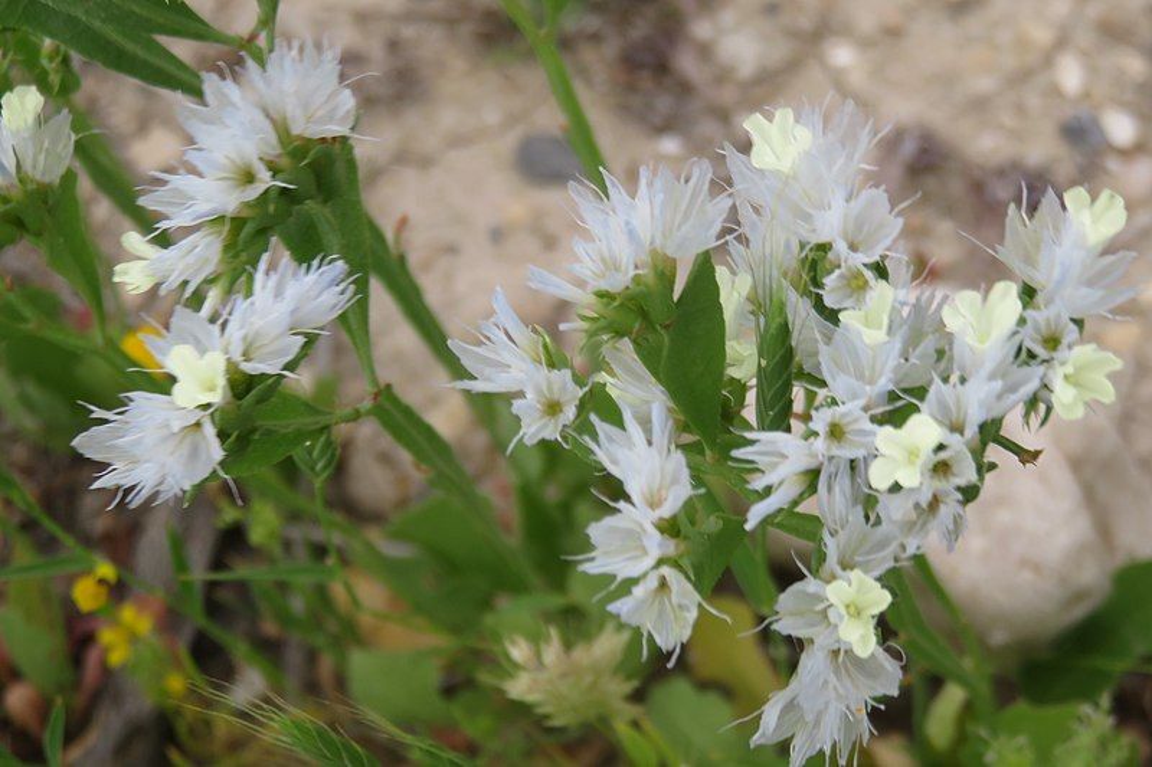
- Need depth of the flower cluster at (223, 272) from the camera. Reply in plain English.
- Around 15 in.
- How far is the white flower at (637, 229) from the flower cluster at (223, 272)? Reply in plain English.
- The distance is about 3 in.
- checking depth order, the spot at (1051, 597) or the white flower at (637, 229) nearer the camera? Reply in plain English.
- It's the white flower at (637, 229).
